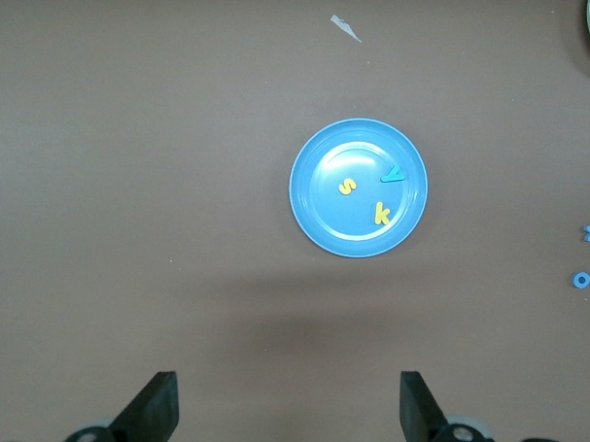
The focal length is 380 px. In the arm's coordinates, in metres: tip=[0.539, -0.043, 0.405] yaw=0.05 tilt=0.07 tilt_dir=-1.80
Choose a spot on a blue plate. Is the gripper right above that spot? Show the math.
Blue plate: pixel (360, 179)
Where the gripper would land: (312, 240)
Error right in the picture ≈ 0.071 m
Error up in the picture ≈ 0.086 m
Picture right, in the arm's axes = (cos(yaw), sin(yaw)) = (cos(0.05), sin(0.05)) = (0.999, 0.050)
Picture up, in the arm's axes = (-sin(yaw), cos(yaw)) = (-0.050, 0.999)
Move = error right × picture right + error up × picture up = 0.071 × (0.999, 0.050) + 0.086 × (-0.050, 0.999) = (0.067, 0.089) m
Target = tip + move = (0.539, -0.043) + (0.067, 0.089) = (0.606, 0.046) m
Length of the move = √(0.067² + 0.089²) = 0.111 m
Lined up (within 0.02 m)? 0.111 ≥ 0.02, so no
